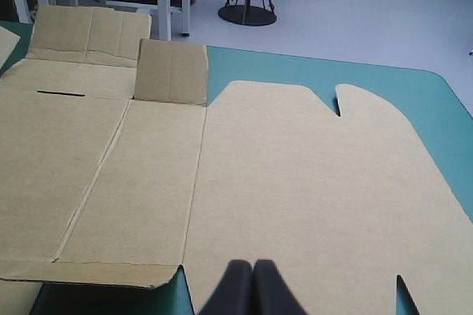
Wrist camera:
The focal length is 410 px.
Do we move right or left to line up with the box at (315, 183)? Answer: right
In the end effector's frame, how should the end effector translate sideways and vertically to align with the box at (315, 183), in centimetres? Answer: right: 6.8 cm, then down: 7.8 cm
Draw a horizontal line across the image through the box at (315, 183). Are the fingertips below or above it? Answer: below
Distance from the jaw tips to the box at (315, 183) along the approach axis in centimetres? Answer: about 28.9 cm
